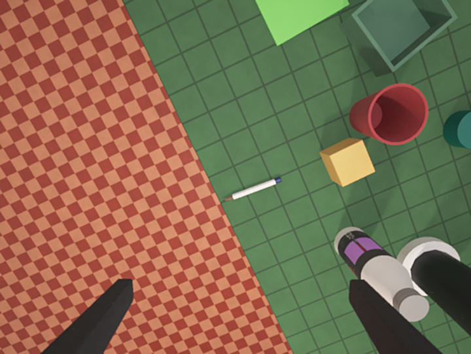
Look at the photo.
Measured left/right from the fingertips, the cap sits 0.29 m right.
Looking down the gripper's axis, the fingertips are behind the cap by 0.27 m.
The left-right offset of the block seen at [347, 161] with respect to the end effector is 0.14 m right.
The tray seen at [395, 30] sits 0.41 m from the gripper's fingertips.
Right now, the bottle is 0.26 m from the gripper tips.
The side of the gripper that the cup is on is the right.
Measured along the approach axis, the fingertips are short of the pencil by 0.29 m.
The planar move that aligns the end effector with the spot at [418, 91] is 0.20 m right and 0.11 m up.
